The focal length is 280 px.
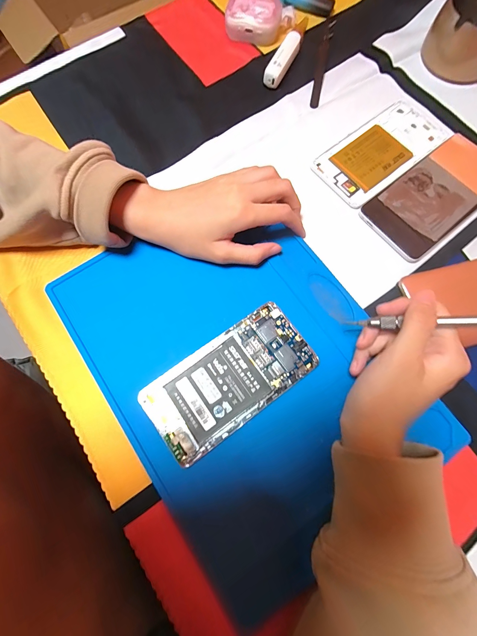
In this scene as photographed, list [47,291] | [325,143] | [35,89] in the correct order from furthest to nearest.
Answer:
[35,89] → [325,143] → [47,291]

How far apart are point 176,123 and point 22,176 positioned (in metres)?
0.167

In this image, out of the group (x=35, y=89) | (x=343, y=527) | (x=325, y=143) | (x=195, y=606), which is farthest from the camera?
(x=35, y=89)

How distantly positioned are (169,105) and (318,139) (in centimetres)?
17.2

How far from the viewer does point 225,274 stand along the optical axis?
0.273m

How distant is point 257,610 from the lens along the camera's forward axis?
20.3 cm

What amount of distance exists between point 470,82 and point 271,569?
542mm

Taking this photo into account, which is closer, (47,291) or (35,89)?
(47,291)

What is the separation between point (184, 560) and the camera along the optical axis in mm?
215

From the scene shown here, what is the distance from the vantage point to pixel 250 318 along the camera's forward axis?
0.822 feet

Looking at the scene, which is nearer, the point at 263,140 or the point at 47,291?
the point at 47,291

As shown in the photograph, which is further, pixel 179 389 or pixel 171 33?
pixel 171 33

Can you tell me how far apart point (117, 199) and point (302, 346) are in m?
0.199

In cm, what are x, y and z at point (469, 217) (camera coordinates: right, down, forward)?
(23.3, -10.1, 28.7)

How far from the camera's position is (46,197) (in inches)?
8.63

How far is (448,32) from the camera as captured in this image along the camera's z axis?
0.318 meters

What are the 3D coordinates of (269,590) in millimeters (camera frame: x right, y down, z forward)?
(22, 197, 205)

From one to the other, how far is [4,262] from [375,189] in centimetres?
37.7

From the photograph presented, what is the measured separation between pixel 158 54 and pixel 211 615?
566 millimetres

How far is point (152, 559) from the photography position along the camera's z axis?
8.43 inches

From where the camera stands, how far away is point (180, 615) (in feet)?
0.680

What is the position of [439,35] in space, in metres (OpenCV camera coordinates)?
(0.230, -0.323, 0.325)

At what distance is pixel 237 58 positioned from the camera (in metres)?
0.348
